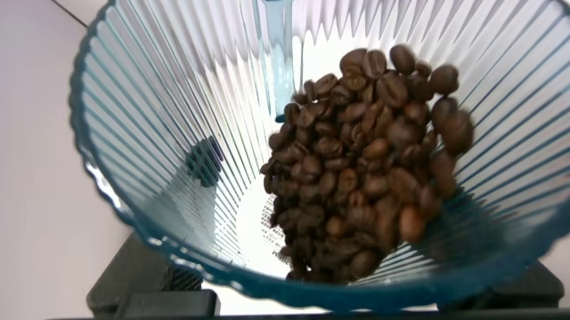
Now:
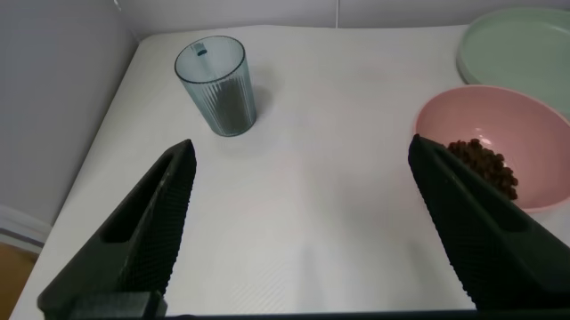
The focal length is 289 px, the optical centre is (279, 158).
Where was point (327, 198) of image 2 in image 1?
out of view
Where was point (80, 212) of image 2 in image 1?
out of view
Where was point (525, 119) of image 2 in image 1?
out of view
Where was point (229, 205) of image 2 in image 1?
out of view
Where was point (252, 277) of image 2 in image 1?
out of view
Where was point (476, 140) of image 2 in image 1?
out of view
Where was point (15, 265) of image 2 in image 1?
out of view
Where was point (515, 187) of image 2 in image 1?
out of view
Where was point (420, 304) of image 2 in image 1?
out of view
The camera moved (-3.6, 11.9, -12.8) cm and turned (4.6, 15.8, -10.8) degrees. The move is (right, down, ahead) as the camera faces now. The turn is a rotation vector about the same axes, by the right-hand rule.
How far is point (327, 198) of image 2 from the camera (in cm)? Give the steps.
Same point in image 1: out of view, so can't triangulate
Estimated depth ~ 34.2 cm
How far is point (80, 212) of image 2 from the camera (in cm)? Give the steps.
Same point in image 1: out of view, so can't triangulate
Estimated depth ~ 37.6 cm
